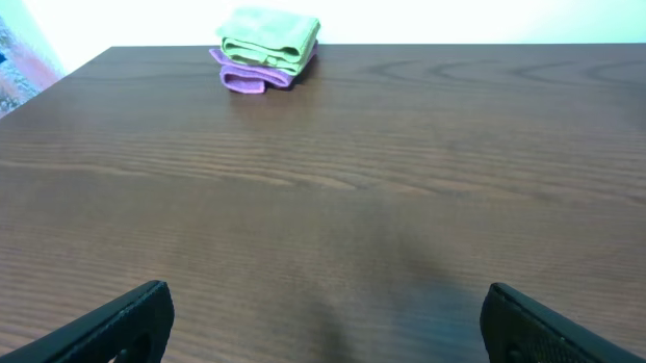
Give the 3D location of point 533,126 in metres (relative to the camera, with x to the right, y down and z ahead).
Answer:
(0.236, -0.062, 0.376)

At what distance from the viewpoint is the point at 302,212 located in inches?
12.14

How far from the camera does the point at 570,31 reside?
0.525 meters

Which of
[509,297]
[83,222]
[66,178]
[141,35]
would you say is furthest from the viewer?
[141,35]

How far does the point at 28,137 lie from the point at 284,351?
0.454m

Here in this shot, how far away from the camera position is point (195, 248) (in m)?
0.289

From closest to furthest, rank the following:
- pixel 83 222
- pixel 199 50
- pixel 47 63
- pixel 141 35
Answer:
1. pixel 83 222
2. pixel 199 50
3. pixel 141 35
4. pixel 47 63

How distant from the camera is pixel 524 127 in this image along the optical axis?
0.376 m

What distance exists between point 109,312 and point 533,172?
35.6cm

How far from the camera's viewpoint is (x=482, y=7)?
1.722 ft

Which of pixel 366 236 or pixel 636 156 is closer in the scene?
pixel 366 236

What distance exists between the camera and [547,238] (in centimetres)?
26.8

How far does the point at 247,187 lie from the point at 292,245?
8.9 cm

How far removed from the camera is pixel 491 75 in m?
0.469

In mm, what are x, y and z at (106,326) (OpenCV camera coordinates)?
(-44, 30, 69)

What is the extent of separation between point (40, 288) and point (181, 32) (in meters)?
0.520

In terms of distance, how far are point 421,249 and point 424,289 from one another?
0.036 m

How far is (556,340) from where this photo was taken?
0.215 feet

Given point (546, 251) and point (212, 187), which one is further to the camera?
point (212, 187)

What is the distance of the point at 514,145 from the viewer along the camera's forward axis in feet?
1.164

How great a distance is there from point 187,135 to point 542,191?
1.270 ft

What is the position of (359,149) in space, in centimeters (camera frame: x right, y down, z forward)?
(4.0, -3.5, 37.0)

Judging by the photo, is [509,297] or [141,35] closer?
[509,297]
